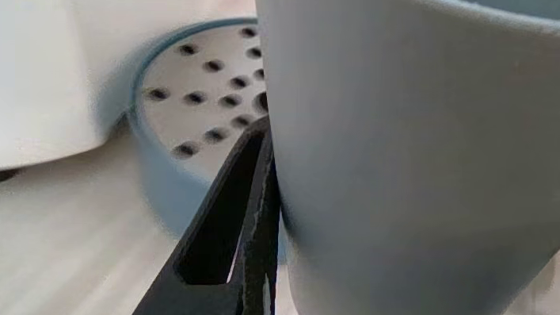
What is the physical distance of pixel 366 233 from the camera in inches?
3.62

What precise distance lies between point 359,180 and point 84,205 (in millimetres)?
214

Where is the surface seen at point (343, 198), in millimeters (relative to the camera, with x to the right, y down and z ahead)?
(11, 7, 88)

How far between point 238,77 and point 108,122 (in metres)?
0.065

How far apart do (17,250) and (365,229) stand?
0.206 m

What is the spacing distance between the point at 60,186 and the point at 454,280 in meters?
0.226

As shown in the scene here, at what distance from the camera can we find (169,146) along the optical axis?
0.755ft

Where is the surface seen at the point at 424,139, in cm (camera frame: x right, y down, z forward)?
(2.0, -0.2, 6.8)

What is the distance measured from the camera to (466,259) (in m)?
0.089

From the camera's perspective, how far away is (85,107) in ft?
0.830

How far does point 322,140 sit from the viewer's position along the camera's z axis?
8.2 centimetres

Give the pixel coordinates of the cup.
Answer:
[466,136]

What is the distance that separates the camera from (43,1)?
0.210 m

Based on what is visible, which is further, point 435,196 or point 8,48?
point 8,48

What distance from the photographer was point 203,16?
30.2 centimetres

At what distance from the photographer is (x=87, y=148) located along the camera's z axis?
269 mm
